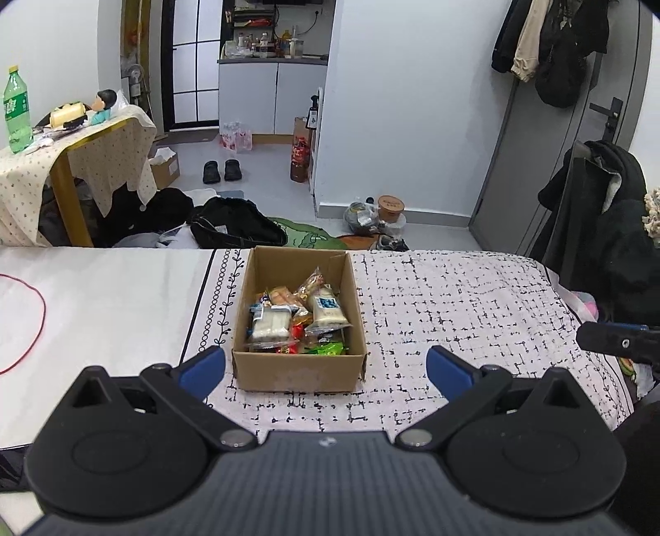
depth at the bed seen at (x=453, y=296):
56.6 cm
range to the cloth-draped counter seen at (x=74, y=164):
83.7 cm
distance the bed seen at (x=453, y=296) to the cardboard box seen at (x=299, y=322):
31.5 cm
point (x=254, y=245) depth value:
115.9 cm
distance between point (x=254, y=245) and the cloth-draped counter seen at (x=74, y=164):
84.3 cm
